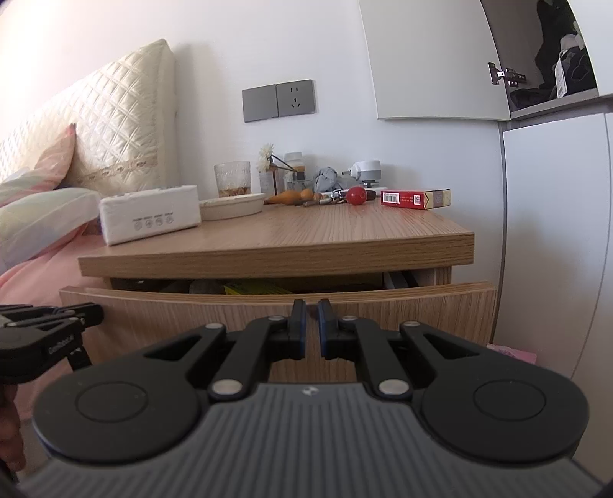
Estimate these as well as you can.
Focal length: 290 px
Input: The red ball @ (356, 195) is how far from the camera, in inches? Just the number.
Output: 17.0
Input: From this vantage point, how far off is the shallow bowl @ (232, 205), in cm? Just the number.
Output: 42.8
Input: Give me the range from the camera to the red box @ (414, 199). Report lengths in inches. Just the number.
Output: 13.1
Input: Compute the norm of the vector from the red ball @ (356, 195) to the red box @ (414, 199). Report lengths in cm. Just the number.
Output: 11.5
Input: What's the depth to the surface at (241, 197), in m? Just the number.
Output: 0.437
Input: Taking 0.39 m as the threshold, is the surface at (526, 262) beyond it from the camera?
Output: yes
